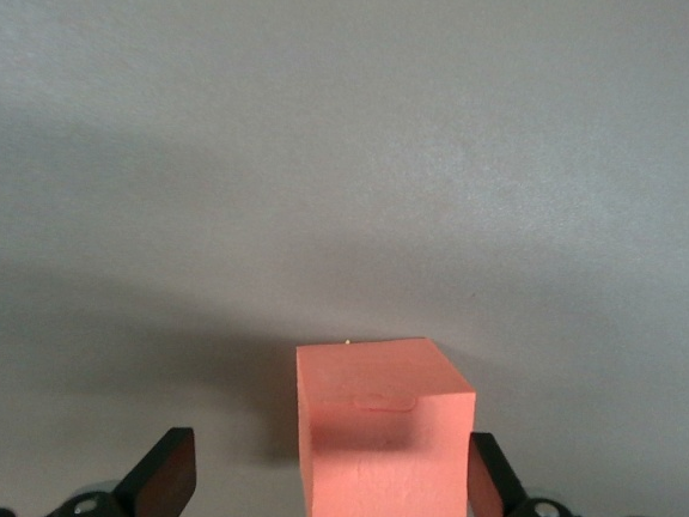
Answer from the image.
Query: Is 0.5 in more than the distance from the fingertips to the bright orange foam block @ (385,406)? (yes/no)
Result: No
